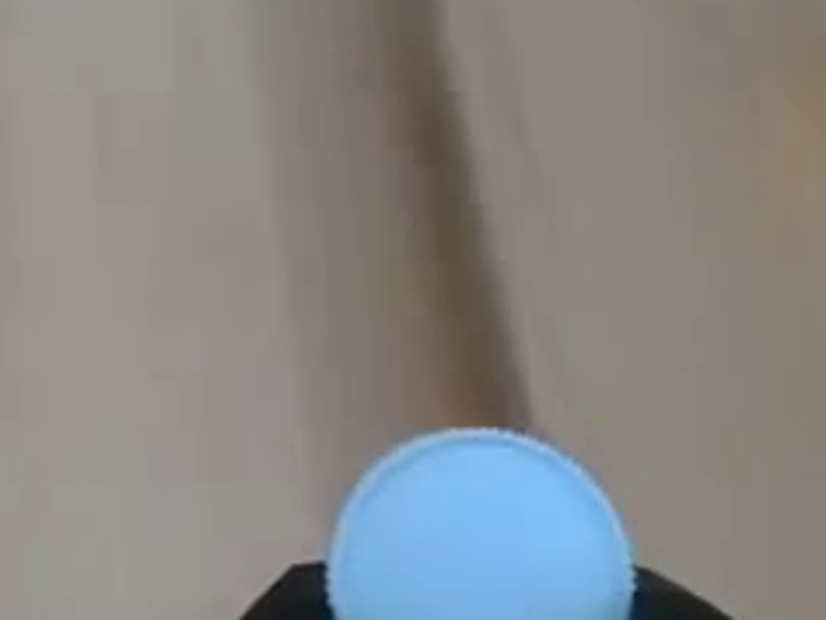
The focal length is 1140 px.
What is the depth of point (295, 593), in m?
0.099
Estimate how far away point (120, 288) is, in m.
0.290
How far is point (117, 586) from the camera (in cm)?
26.6
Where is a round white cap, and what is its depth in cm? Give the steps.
Position in the image: (484, 590)
Edges: (327, 590), (635, 590)
Span in pixels = 635 - 327 = 308 px
Actual span ≈ 2.6 cm
Depth = focal length × actual span / span in pixels = 1140 × 2.6 / 308 = 9.6 cm
